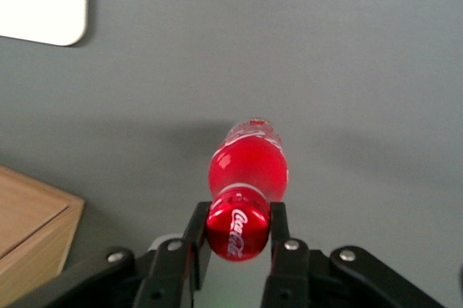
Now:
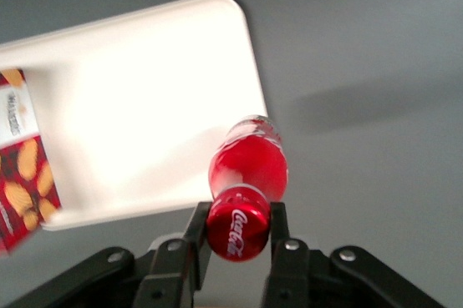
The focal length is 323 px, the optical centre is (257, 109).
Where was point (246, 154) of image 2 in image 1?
moved
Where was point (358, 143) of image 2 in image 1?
[165, 31]
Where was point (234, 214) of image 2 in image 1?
moved
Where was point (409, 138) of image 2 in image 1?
[214, 44]
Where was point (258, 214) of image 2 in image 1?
moved
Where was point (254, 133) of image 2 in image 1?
moved
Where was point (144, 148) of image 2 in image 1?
out of view
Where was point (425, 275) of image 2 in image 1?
[196, 190]
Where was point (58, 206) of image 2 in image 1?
out of view
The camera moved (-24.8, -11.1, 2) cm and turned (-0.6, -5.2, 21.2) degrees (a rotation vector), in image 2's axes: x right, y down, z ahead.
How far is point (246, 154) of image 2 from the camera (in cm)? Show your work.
Match in image 1: it moved, so can't triangulate
Estimated depth: about 18.7 cm
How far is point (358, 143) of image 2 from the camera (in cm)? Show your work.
Match in image 1: (165, 31)
Lens distortion: small
Without the rotation = (165, 31) rotated by (0.6, 5.2, -21.2) degrees = (173, 62)
Shift in x = 173 - 358 = -185 px
Pixels from centre = 173 - 257 = -84 px
Depth = (focal length * move right - pixels from centre * move ahead) / shift = (323 * (-24.8) - (-84) * 2) / (-185) = (-8010.4 - (-168)) / (-185) = -7842.4 / (-185) = 42.4 cm
